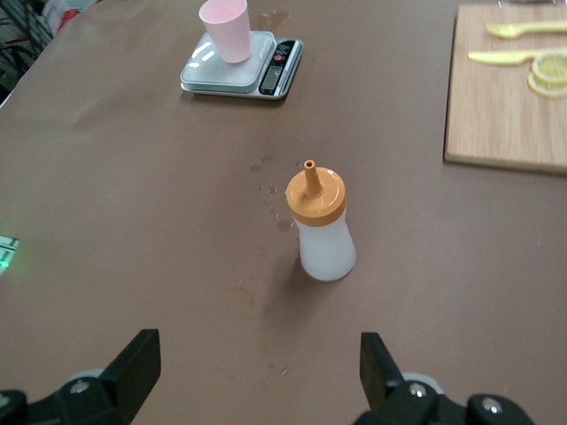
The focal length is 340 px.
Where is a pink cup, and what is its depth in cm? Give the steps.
Location: (225, 19)
Edge pixels: (208, 33), (249, 28)
Size in pixels = √((249 - 208)² + (33 - 28)²) = 41 px
True size ≈ 6.5 cm
Distance from the camera = focal length × true size / size in pixels = 340 × 6.5 / 41 = 53.9 cm
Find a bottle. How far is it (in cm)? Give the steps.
Location: (315, 194)
Edge pixels: (296, 224), (345, 216)
Size in pixels = √((345 - 296)² + (224 - 216)²) = 50 px
True size ≈ 4.6 cm
Distance from the camera = focal length × true size / size in pixels = 340 × 4.6 / 50 = 31.3 cm
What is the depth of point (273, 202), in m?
0.497
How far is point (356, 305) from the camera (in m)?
0.410
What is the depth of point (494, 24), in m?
0.557
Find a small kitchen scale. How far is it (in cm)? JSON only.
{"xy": [264, 75], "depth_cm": 59.2}
